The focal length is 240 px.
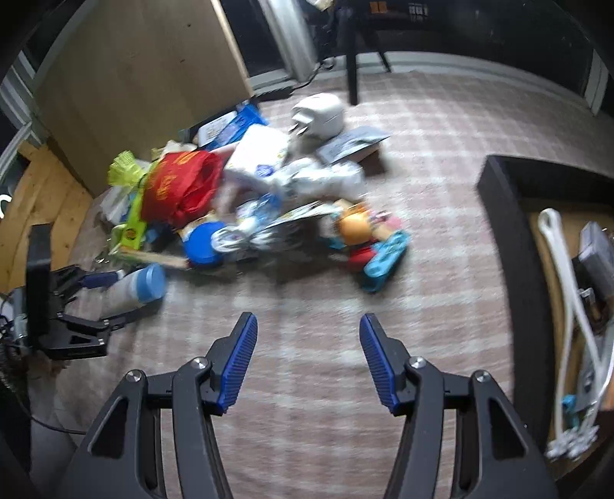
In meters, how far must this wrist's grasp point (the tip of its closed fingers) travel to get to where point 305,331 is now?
0.053

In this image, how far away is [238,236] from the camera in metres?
0.198

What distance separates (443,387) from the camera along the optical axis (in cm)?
6.0

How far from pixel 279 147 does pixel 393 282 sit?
0.599 ft

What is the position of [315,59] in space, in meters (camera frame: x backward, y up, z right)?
(-0.334, 0.373, 0.014)

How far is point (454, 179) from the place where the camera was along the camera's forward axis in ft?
0.646

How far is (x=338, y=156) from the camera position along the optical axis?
0.206m

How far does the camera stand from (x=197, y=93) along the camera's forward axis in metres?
0.281

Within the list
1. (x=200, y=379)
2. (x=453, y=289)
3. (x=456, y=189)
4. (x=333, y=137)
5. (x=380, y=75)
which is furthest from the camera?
(x=380, y=75)

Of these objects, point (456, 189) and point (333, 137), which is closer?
point (456, 189)

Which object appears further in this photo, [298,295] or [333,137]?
[333,137]

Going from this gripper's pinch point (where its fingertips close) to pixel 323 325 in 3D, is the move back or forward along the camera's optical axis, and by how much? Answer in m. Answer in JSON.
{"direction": "forward", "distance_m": 0.047}

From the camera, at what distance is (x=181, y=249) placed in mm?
250

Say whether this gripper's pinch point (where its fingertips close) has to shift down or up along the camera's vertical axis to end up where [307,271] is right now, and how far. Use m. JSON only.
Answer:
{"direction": "up", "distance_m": 0.024}

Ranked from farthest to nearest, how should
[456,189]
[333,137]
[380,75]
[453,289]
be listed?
[380,75]
[333,137]
[456,189]
[453,289]

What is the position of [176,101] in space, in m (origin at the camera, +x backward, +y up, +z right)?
(-0.289, 0.259, -0.221)

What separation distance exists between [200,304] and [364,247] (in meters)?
0.163

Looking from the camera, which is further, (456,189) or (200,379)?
(456,189)

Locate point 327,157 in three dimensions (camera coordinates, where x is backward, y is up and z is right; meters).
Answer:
(-0.218, 0.097, 0.019)

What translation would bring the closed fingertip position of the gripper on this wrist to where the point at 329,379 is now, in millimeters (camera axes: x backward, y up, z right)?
(-28, -54, 15)

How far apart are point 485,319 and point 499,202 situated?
0.097 metres

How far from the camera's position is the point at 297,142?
0.893 feet

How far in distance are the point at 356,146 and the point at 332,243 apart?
0.317 ft

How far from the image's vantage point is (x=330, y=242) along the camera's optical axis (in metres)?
0.197

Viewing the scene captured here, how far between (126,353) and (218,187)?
246mm

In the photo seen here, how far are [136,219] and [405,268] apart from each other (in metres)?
0.335

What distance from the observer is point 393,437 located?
12.6 cm
